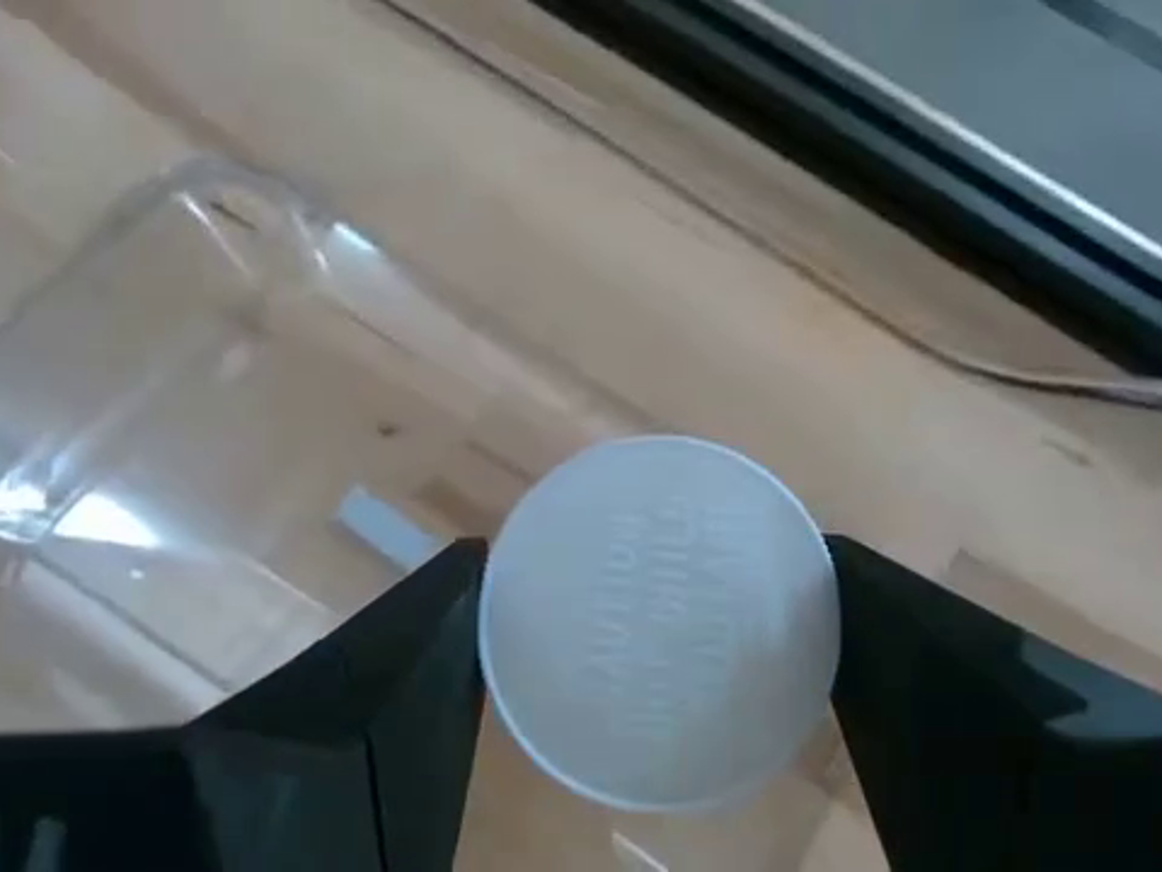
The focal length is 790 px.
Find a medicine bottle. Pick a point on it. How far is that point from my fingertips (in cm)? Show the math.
Where the fingertips would meet: pixel (666, 568), depth ≈ 10.9 cm
Medicine bottle: pixel (662, 616), depth ≈ 9.2 cm
Forward = object depth - fingertip depth = 9.2 - 10.9 = -1.7 cm
Right of the fingertips ≈ -0.2 cm
Down from the fingertips ≈ 0.3 cm
Distance = sqrt(forward^2 + right^2 + down^2) = sqrt((-1.7)^2 + (-0.2)^2 + 0.3^2) = 1.7 cm
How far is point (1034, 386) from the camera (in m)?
0.20
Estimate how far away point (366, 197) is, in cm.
19.8
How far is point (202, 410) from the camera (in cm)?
18.2
